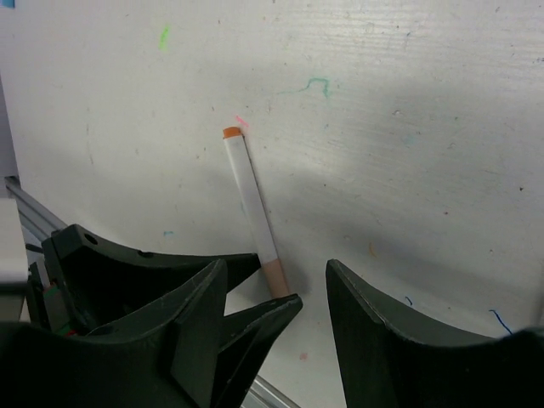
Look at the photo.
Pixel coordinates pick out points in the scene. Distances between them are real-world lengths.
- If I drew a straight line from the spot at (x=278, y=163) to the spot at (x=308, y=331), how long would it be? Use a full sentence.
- Measured in 3D, the distance from the spot at (x=278, y=163) to the spot at (x=308, y=331) is 11.5 centimeters.
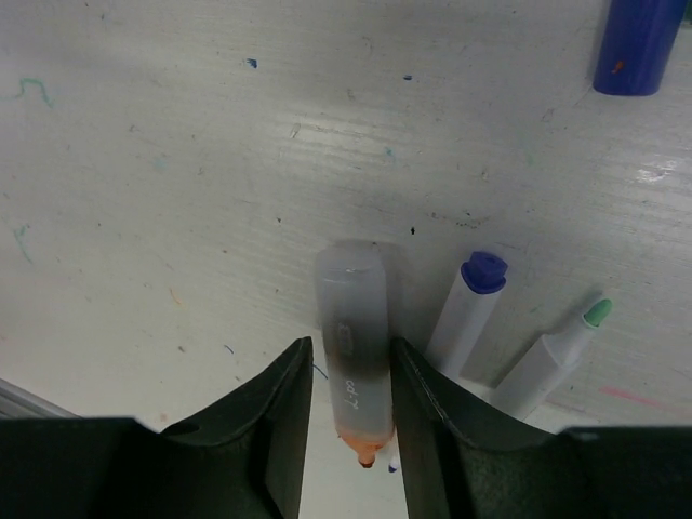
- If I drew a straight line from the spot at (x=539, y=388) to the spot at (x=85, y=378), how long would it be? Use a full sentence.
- Measured in 3D, the distance from the spot at (x=539, y=388) to the spot at (x=85, y=378) is 26.3 centimeters.
